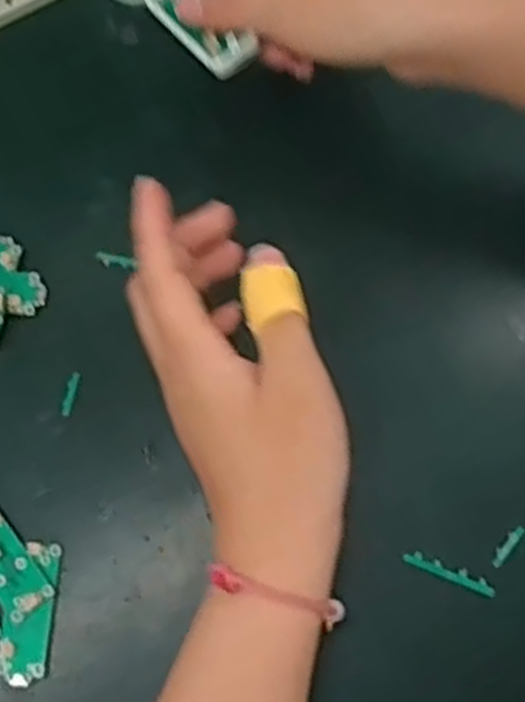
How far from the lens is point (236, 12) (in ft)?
1.133

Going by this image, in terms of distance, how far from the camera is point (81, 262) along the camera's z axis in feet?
1.287

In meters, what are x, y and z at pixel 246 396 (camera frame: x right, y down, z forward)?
(-0.006, 0.015, 0.293)

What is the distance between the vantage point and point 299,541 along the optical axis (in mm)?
294

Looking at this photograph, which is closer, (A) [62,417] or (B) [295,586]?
(B) [295,586]

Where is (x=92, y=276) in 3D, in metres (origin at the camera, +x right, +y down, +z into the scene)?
(-0.078, -0.035, 0.390)

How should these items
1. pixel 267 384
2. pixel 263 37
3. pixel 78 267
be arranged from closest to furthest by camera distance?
pixel 267 384, pixel 263 37, pixel 78 267

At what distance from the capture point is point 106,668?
34.6 cm

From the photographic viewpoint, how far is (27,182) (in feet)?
1.332

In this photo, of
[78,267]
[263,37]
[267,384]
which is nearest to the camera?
[267,384]

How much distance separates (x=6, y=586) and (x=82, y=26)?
10.65 inches

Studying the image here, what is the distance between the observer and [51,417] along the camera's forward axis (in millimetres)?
375

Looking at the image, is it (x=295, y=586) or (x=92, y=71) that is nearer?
(x=295, y=586)

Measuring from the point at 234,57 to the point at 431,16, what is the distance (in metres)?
0.082

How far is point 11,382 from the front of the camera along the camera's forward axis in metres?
0.380

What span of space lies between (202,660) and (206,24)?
24.5cm

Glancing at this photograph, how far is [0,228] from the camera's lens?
1.303ft

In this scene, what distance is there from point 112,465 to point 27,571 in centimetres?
5.2

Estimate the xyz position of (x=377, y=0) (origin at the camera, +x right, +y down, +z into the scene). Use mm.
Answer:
(46, -142, 335)

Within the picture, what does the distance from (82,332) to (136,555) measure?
9.9 cm

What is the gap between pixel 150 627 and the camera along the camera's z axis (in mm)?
350

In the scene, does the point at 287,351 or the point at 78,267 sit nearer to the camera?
the point at 287,351

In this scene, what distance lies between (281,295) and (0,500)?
151 mm
